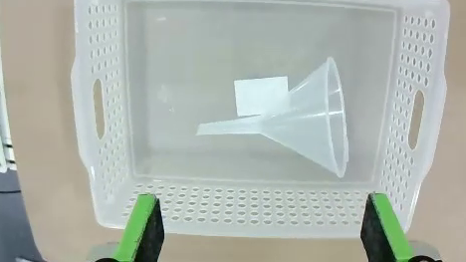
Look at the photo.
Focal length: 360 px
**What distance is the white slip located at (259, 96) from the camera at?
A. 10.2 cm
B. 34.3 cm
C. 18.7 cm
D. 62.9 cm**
B

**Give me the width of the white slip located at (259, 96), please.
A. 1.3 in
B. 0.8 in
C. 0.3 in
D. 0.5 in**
A

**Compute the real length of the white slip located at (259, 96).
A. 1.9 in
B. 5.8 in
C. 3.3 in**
A

